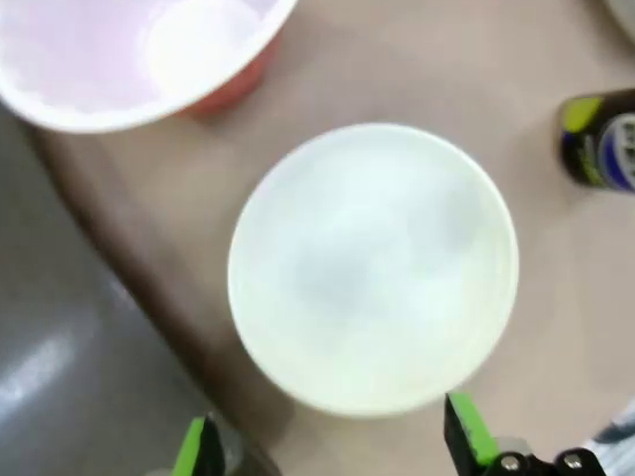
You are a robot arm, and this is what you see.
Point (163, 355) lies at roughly 20 cm from the camera.
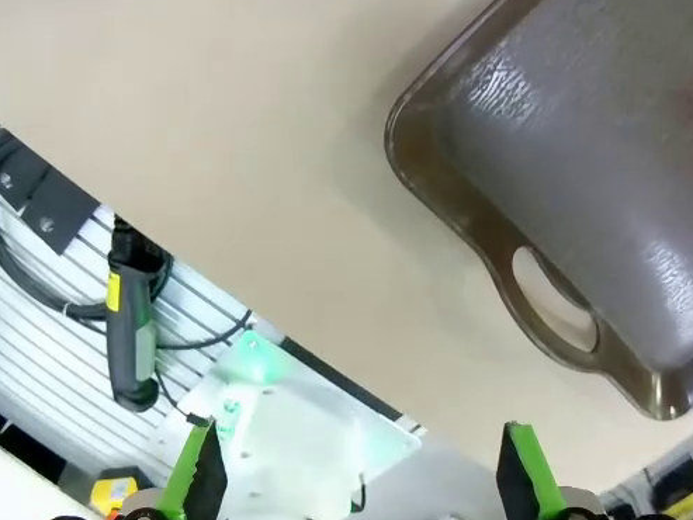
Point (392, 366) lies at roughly 32 cm from the camera.
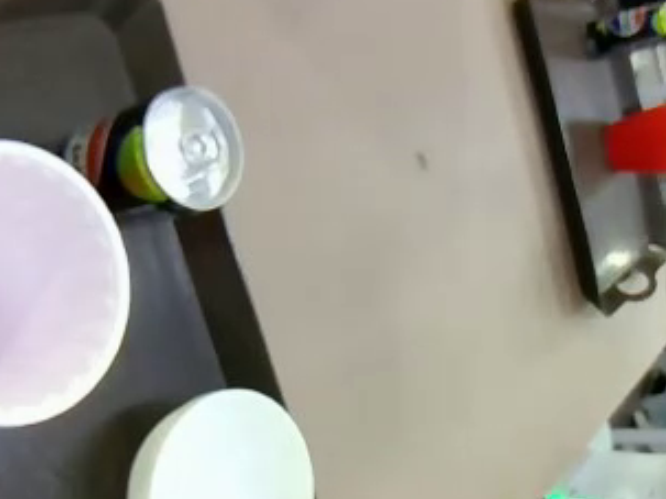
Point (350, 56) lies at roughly 60 cm from the camera.
